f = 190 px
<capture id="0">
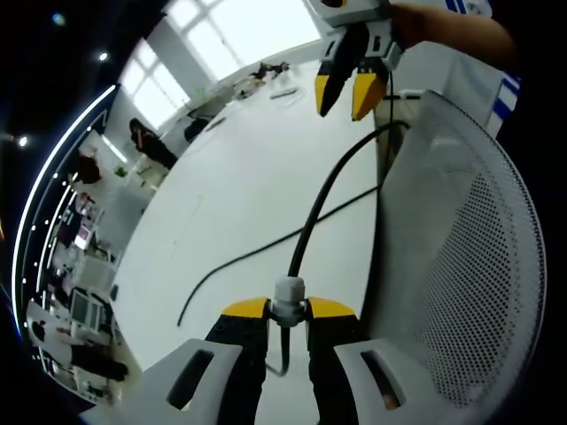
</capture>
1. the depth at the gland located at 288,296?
About 10.7 cm.
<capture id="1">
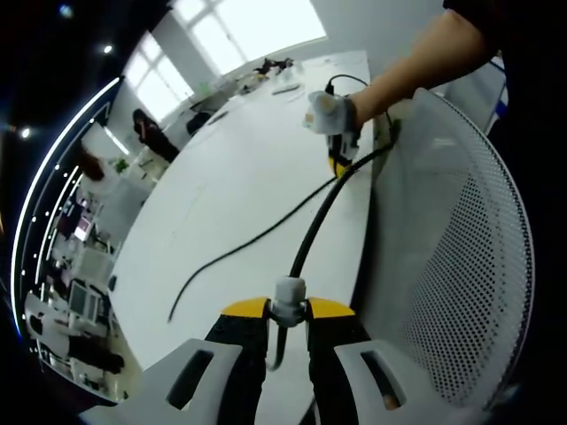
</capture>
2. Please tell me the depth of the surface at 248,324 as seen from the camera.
About 7.3 cm.
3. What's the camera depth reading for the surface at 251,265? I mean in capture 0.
Roughly 38.4 cm from the viewpoint.
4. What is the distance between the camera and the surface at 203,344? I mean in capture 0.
About 5.4 cm from the camera.
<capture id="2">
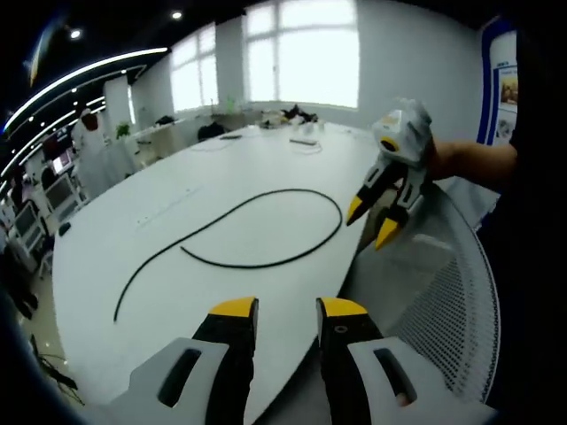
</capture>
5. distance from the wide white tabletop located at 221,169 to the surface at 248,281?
57.6 cm
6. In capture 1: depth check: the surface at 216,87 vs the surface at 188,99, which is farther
I'd go with the surface at 188,99.
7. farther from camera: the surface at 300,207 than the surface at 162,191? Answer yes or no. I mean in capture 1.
No
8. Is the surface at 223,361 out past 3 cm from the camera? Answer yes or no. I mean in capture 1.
Yes
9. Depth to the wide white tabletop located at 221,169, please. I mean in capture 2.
77.0 cm.
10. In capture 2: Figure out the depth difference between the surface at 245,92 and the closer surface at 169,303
About 193.1 cm further away.
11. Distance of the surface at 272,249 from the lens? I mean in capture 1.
Approximately 37.8 cm.
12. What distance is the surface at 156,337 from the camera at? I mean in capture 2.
Roughly 22.0 cm from the viewpoint.
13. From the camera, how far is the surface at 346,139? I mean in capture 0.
47.9 cm, roughly.
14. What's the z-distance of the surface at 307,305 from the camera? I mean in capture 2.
Looks like 30.6 cm.
